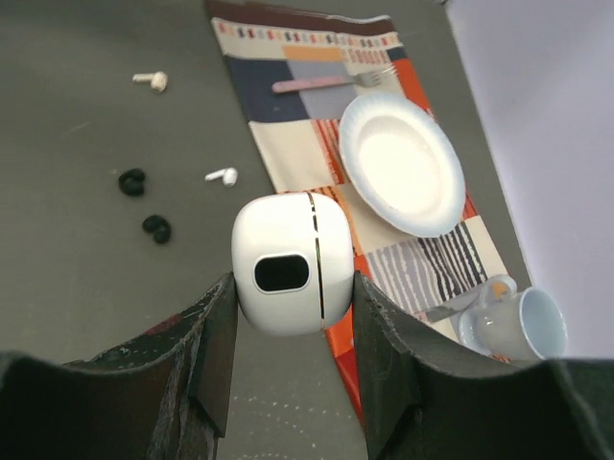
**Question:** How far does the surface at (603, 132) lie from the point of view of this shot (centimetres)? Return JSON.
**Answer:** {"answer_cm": 55}

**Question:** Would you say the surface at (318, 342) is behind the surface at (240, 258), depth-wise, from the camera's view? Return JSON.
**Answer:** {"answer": true}

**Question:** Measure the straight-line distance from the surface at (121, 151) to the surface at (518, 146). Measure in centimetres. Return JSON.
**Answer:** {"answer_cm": 63}

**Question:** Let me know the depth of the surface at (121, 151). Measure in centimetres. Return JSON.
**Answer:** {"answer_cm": 35}

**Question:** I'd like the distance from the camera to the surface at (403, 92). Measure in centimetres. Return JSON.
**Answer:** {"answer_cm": 58}

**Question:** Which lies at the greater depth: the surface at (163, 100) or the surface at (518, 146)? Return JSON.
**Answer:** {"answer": "surface at (518, 146)"}

